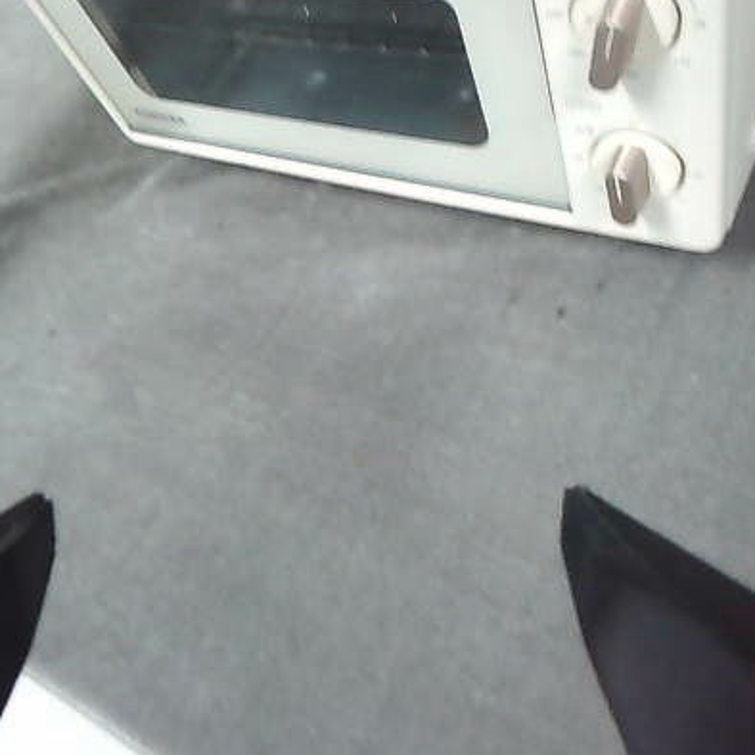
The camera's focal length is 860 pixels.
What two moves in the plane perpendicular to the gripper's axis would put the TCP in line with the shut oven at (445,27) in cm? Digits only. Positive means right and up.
+5.5, +5.3
